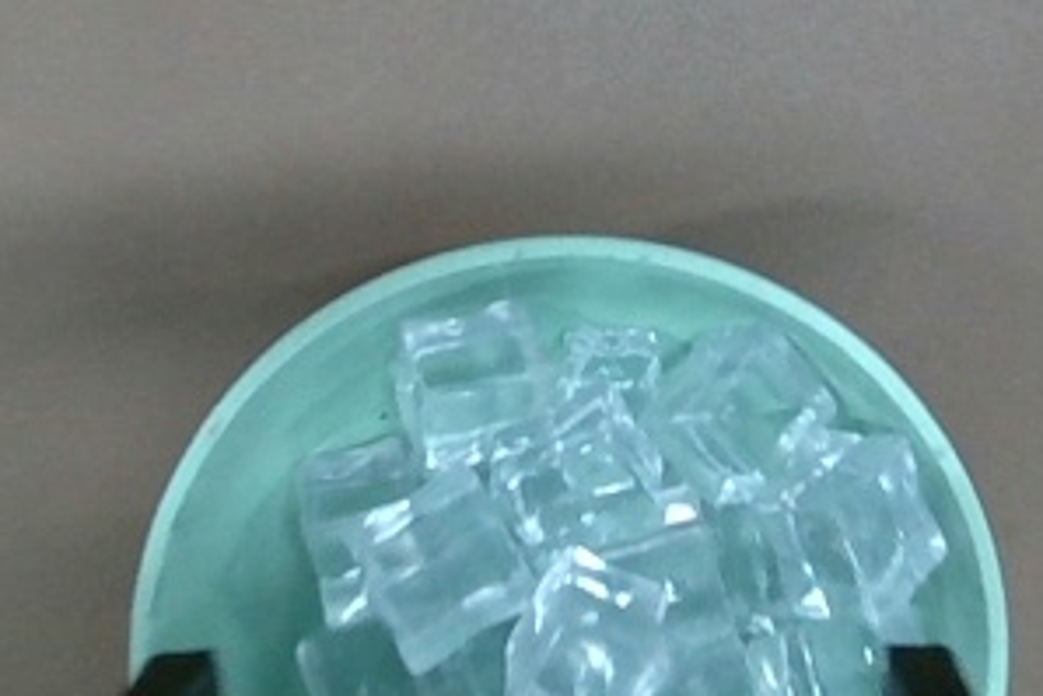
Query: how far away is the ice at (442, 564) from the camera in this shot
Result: I'd estimate 226 millimetres.
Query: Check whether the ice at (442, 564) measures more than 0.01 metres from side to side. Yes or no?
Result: yes
